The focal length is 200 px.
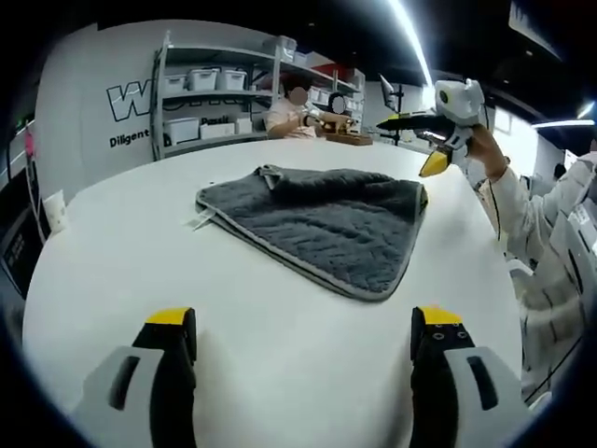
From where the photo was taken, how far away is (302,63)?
2.394 m

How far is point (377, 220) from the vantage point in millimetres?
263

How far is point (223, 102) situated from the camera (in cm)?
228.6

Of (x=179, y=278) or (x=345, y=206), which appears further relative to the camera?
(x=345, y=206)

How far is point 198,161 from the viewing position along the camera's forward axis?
62.8cm

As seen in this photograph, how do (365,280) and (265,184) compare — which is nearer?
(365,280)

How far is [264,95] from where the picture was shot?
2132mm

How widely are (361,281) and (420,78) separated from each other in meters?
6.490

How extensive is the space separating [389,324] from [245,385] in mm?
117

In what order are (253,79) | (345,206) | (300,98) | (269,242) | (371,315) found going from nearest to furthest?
(371,315), (269,242), (345,206), (300,98), (253,79)

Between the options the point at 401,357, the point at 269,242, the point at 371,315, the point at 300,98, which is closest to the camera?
the point at 401,357

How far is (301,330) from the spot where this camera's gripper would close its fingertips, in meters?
0.029

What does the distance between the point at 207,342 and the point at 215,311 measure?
1.17 inches

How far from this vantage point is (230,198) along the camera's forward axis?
297mm

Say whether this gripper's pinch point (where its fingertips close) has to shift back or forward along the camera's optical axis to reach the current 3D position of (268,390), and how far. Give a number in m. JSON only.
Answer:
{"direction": "back", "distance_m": 0.037}

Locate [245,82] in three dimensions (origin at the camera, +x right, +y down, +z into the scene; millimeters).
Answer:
(-862, -2174, 2361)

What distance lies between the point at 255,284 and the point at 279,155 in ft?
2.110

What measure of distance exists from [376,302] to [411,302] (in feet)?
0.121

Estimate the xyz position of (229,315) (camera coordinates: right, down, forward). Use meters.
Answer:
(-0.057, 0.072, 0.138)

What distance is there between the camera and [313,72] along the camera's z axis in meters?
2.579

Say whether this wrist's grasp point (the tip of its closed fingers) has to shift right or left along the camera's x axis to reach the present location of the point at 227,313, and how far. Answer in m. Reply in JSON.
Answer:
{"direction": "left", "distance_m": 0.058}

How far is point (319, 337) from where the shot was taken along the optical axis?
4.99 inches

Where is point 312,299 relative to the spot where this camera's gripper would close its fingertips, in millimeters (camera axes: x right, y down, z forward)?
(12, 13, 35)

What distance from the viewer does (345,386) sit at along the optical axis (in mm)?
91

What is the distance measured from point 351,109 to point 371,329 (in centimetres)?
483.1

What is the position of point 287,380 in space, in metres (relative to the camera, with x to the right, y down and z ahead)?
(-0.009, 0.098, 0.095)

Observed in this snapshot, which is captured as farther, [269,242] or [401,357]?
[269,242]
